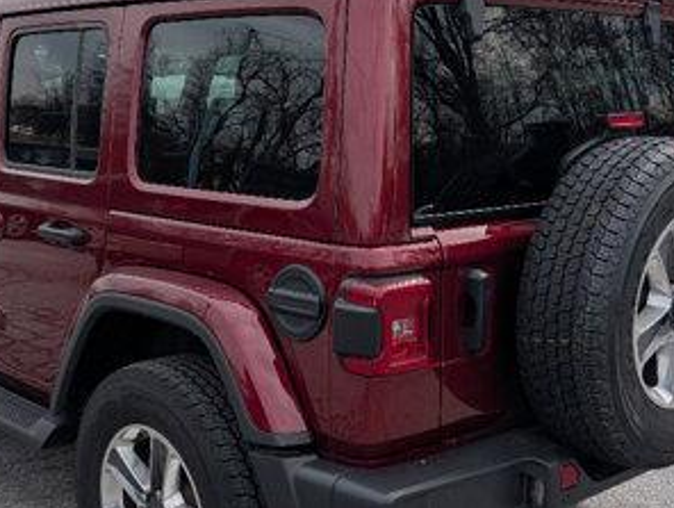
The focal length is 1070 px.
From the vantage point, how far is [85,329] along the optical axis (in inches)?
122

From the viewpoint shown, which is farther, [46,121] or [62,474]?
[62,474]

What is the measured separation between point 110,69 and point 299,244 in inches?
39.2

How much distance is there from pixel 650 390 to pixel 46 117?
2059mm

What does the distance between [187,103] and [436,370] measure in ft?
3.39

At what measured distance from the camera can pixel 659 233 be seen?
2.70 metres

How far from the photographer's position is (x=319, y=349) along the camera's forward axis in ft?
8.52

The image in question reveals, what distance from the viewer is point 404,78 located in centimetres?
259

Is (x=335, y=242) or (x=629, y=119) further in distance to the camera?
(x=629, y=119)

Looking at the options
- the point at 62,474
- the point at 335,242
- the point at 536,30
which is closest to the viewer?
the point at 335,242

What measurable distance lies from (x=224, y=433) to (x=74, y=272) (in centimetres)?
88

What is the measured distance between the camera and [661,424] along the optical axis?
2.83 metres

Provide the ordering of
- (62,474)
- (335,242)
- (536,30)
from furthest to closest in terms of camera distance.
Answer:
(62,474), (536,30), (335,242)

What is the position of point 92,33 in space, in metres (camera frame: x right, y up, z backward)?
(-0.77, 0.70, -3.33)

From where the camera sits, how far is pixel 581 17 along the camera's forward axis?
3.20 meters

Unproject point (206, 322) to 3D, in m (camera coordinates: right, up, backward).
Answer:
(-0.33, -0.17, -2.72)

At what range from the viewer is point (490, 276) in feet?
8.96

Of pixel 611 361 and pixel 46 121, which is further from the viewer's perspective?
pixel 46 121

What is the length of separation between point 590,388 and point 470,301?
0.35 m

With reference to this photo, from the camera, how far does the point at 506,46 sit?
115 inches

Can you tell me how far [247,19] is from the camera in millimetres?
2857

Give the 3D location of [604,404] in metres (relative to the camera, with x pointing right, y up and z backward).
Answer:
(0.64, -0.36, -2.65)

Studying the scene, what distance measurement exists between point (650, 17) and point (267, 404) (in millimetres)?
1820
